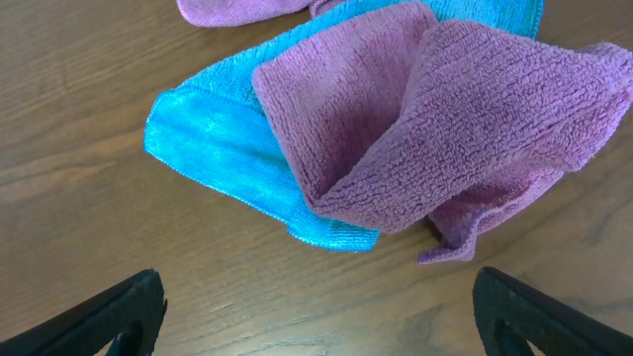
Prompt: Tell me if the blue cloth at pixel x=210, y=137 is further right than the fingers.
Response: No

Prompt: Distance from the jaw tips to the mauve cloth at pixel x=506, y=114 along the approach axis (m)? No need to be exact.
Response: ~0.06 m

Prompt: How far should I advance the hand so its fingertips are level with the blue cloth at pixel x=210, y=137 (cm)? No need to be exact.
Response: ~16 cm

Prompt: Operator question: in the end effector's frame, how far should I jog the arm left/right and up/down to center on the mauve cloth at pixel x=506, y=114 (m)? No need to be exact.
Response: Right by 0.08 m / up by 0.04 m

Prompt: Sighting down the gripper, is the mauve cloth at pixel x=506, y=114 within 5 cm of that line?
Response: No

